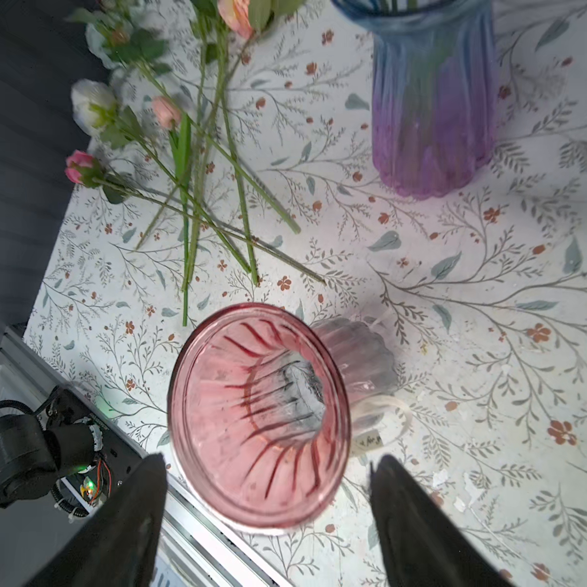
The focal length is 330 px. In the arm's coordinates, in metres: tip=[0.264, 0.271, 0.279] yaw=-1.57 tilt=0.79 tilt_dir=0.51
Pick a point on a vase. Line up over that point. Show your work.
Vase: at (435, 52)
Going straight down, the gripper lands at: (326, 431)
Gap right in the image ≈ 0.062 m
Gap up in the image ≈ 0.184 m
Image right, in the arm's axes = (cos(yaw), sin(yaw)) = (cos(-1.57), sin(-1.57)) = (0.001, -1.000)
Image up, in the arm's axes = (-sin(yaw), cos(yaw)) = (1.000, 0.001)
Move = gap right · image right + gap up · image up = 0.062 · (0.001, -1.000) + 0.184 · (1.000, 0.001) = (0.184, -0.062) m
New position = tip + move = (0.264, 0.271) + (0.184, -0.062) = (0.448, 0.209) m
Distance to move = √(0.184² + (-0.062)²) = 0.194 m
Lined up before the move (within 0.02 m)? 0.194 ≥ 0.02, so no
